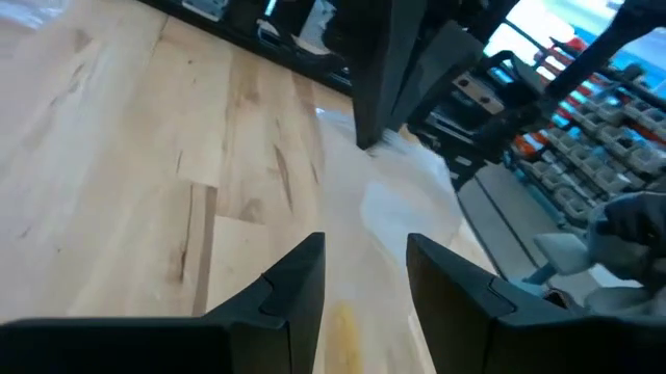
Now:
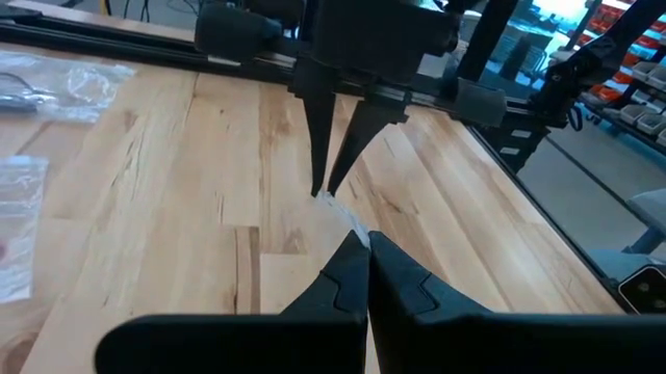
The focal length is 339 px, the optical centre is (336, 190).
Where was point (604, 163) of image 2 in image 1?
[512, 206]
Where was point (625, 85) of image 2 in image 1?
[541, 145]
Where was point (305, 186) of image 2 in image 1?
[269, 159]
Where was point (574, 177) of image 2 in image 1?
[488, 213]
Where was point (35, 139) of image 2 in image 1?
out of view
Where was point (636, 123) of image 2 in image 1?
[541, 178]
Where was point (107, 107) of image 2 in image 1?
[55, 18]
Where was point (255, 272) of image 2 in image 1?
[208, 233]
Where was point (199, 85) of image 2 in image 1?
[167, 28]
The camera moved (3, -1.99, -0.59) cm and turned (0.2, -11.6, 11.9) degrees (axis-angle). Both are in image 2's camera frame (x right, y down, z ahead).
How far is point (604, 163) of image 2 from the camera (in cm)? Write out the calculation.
In image 1: (512, 206)
Lens distortion: small
Corrected for the turn = (512, 206) rotated by (-0.2, 11.6, -11.9) degrees = (610, 160)
Parallax in x = 610 - 604 = 6 px, too small to triangulate
Depth ≈ 254.7 cm
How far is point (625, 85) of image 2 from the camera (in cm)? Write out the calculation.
In image 1: (541, 145)
Lens distortion: small
Corrected for the turn = (541, 145) rotated by (-0.2, 11.6, -11.9) degrees = (632, 83)
Parallax in x = 632 - 625 = 7 px, too small to triangulate
Depth ≈ 304.2 cm
